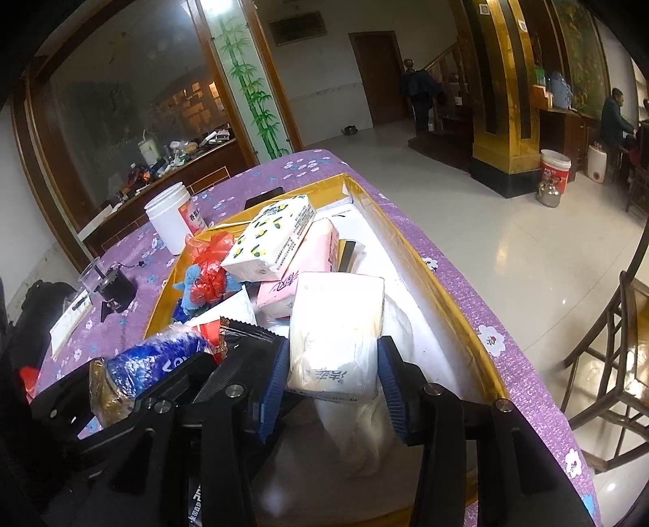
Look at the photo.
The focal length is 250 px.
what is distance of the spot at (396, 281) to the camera approx. 7 in
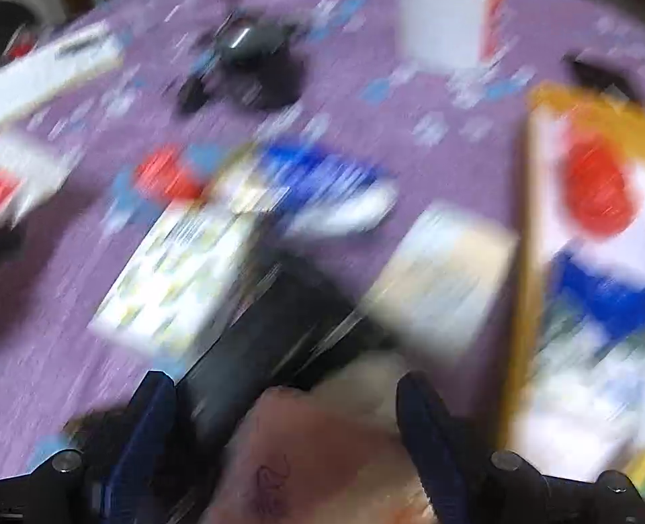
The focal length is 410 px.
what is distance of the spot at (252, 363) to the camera approx. 5 in
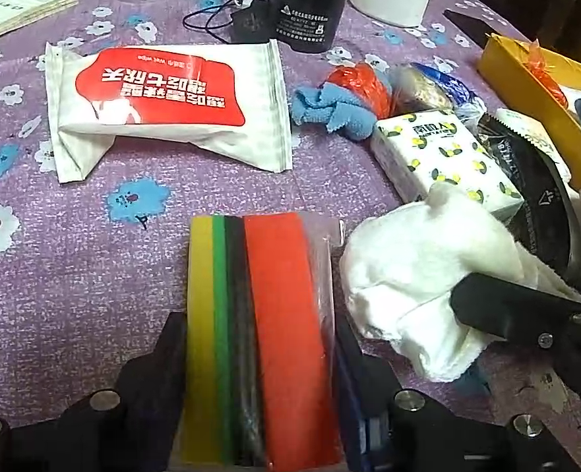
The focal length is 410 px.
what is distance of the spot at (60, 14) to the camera approx. 10 in
